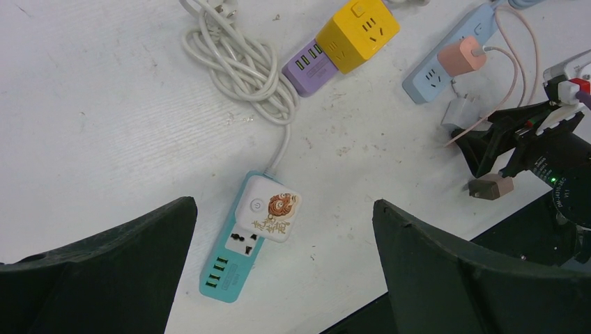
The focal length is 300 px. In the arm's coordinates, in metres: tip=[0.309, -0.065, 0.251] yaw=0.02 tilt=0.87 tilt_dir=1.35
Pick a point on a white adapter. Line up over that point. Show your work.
White adapter: pixel (270, 204)
Spot straight below the gripper: (240, 174)
Offset right in the image ≈ 0.022 m
Offset up in the image ≈ -0.025 m
Image right, in the arm's axes = (cos(yaw), sin(yaw)) = (cos(0.02), sin(0.02)) = (1.000, 0.020)
Image up, in the arm's axes = (-sin(yaw), cos(yaw)) = (-0.020, 1.000)
Move = offset right × image right + offset up × image up = 0.022 × (1.000, 0.020) + (-0.025) × (-0.020, 1.000) = (0.022, -0.025) m
New position = tip + move = (0.309, -0.065) + (0.022, -0.025) = (0.331, -0.090) m
Length of the move = √(0.022² + (-0.025)²) = 0.033 m
Lined up already (within 0.02 m)? 0.033 ≥ 0.02, so no
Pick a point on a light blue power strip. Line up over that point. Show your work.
Light blue power strip: pixel (427, 80)
Spot straight below the gripper: (240, 174)
Offset right in the image ≈ 0.253 m
Offset up in the image ≈ 0.130 m
Image right, in the arm's axes = (cos(yaw), sin(yaw)) = (cos(0.02), sin(0.02)) = (1.000, 0.020)
Image up, in the arm's axes = (-sin(yaw), cos(yaw)) = (-0.020, 1.000)
Move = offset right × image right + offset up × image up = 0.253 × (1.000, 0.020) + 0.130 × (-0.020, 1.000) = (0.250, 0.135) m
New position = tip + move = (0.309, -0.065) + (0.250, 0.135) = (0.559, 0.070) m
Length of the move = √(0.250² + 0.135²) = 0.284 m
Lined up already (within 0.02 m)? 0.284 ≥ 0.02, so no
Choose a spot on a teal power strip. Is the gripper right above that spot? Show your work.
Teal power strip: pixel (237, 247)
Spot straight below the gripper: (240, 174)
Offset right in the image ≈ -0.006 m
Offset up in the image ≈ -0.086 m
Image right, in the arm's axes = (cos(yaw), sin(yaw)) = (cos(0.02), sin(0.02)) = (1.000, 0.020)
Image up, in the arm's axes = (-sin(yaw), cos(yaw)) = (-0.020, 1.000)
Move = offset right × image right + offset up × image up = -0.006 × (1.000, 0.020) + (-0.086) × (-0.020, 1.000) = (-0.004, -0.086) m
New position = tip + move = (0.309, -0.065) + (-0.004, -0.086) = (0.305, -0.151) m
Length of the move = √((-0.004)² + (-0.086)²) = 0.086 m
Lined up (within 0.02 m)? 0.086 ≥ 0.02, so no
